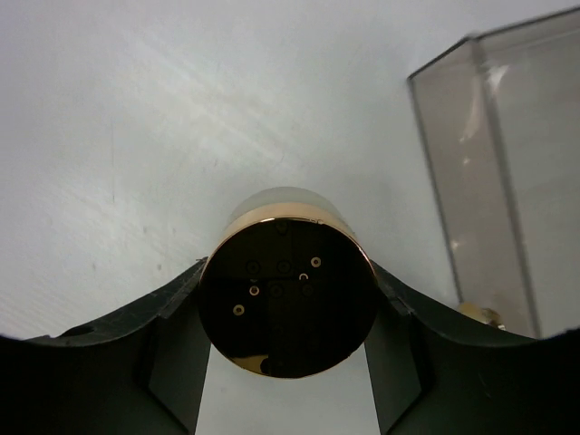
[request] Work out how far the tan round compact located at (288, 309) is from the camera's viewpoint. (Unit: cm)
[reply] 11.1
[request] Work out how far the surface at (495, 99) is from the camera's viewpoint. (Unit: cm)
[reply] 24.0
[request] Work out how far the surface at (392, 358) is from the camera's viewpoint. (Unit: cm)
[reply] 9.1
[request] Work out how far the surface at (395, 40) is from the camera's viewpoint. (Unit: cm)
[reply] 22.8
[request] Work out how far the surface at (389, 327) is from the camera's viewpoint. (Unit: cm)
[reply] 9.3
